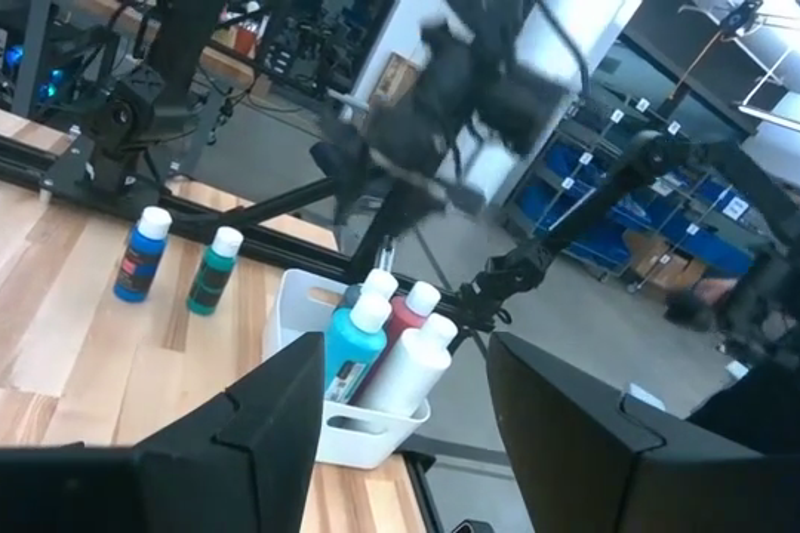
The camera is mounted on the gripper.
How far should you strafe to line up with the blue bottle at (354, 347)? Answer in a sentence. Answer: The lateral move that lines the hand up with the blue bottle at (354, 347) is 2.4 cm left.
How far should you strafe to line up with the white cap at (371, 313)? Answer in a sentence. Answer: The lateral move that lines the hand up with the white cap at (371, 313) is 1.2 cm left.
